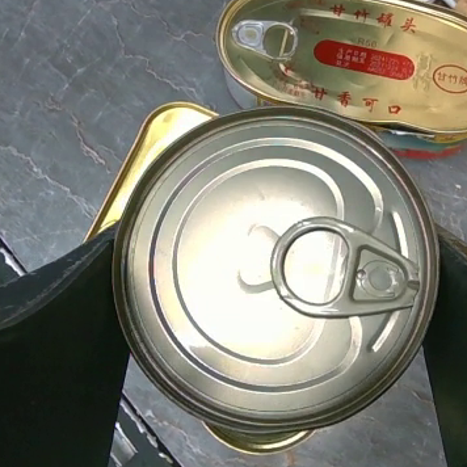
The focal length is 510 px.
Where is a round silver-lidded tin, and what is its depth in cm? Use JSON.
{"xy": [277, 269], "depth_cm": 10.0}
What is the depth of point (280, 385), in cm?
9.6
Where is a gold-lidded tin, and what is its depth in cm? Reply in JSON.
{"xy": [403, 66], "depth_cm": 25.2}
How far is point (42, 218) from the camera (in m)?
0.268
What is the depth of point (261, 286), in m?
0.100
